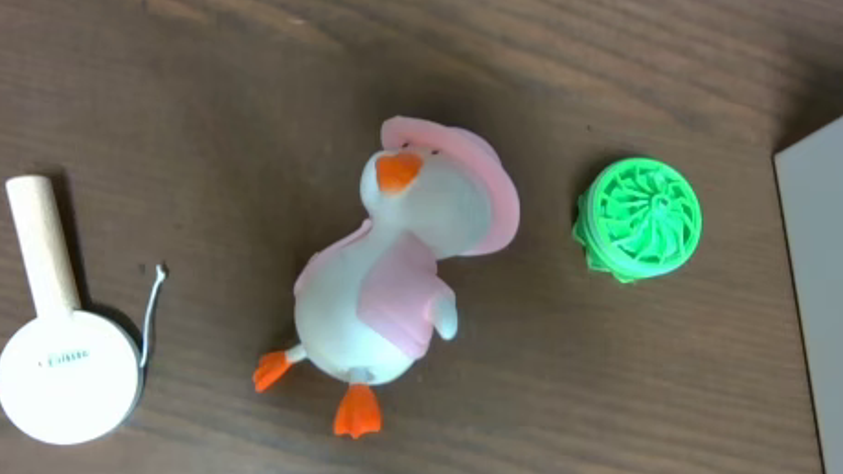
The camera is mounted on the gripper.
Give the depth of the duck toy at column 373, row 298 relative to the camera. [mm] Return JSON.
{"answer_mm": 206}
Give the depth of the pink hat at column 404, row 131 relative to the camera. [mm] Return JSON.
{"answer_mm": 224}
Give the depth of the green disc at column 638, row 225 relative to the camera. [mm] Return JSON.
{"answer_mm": 252}
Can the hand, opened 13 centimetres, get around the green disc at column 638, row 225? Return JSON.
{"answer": true}
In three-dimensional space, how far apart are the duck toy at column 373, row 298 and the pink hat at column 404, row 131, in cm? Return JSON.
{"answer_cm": 6.7}
